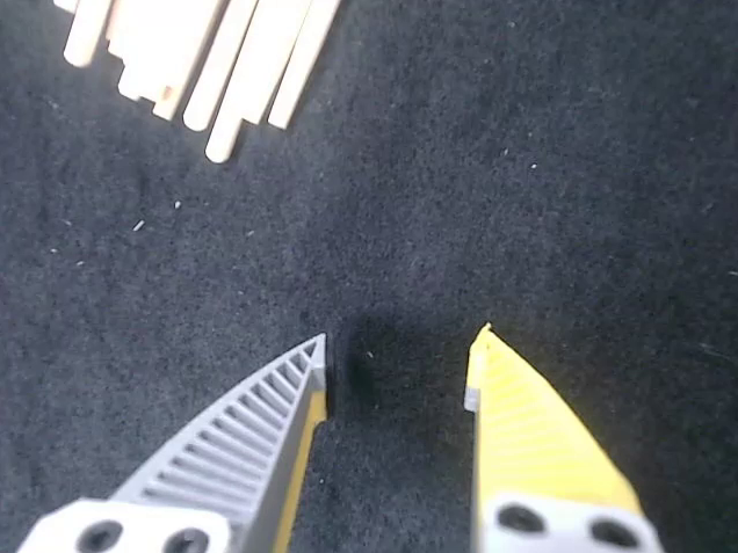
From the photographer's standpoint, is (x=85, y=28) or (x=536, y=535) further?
(x=85, y=28)

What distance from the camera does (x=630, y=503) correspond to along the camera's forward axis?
0.073 m

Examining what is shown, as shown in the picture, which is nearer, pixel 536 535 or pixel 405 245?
pixel 536 535

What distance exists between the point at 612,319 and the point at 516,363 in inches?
1.25

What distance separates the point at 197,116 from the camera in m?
0.127

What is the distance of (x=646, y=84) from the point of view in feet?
0.387

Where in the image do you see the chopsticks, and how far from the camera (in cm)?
(197, 58), 12.6 cm

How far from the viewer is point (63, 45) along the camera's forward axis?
0.440 ft

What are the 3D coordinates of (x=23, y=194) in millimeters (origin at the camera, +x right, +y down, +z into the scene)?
(-91, -22, 138)

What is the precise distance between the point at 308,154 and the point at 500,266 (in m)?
0.053

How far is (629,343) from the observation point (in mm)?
121

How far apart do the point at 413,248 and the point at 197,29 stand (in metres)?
0.073

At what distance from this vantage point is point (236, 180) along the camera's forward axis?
0.130 metres

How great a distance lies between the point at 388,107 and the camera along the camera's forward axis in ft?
0.409

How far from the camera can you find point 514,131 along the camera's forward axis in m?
0.122

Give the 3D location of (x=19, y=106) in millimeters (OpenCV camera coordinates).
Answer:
(-92, -45, 137)

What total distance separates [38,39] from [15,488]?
12.0 centimetres
